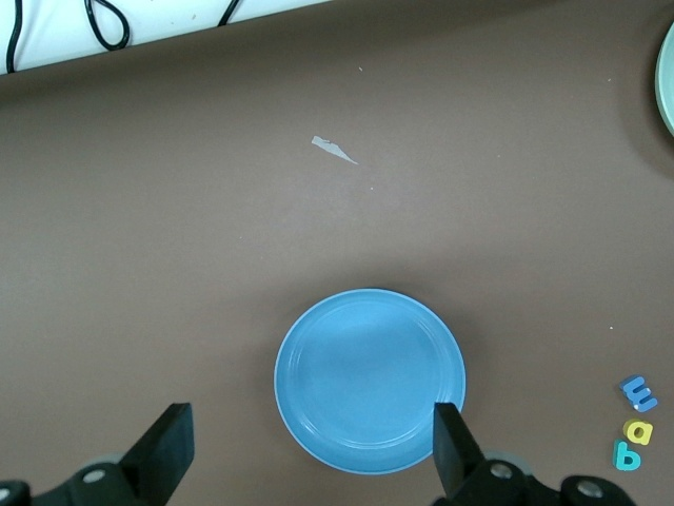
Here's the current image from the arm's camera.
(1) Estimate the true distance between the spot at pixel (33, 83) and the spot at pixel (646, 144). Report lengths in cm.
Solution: 65.7 cm
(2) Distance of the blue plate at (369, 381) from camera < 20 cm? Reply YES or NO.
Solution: NO
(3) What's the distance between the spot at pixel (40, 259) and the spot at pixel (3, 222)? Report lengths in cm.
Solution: 5.7 cm
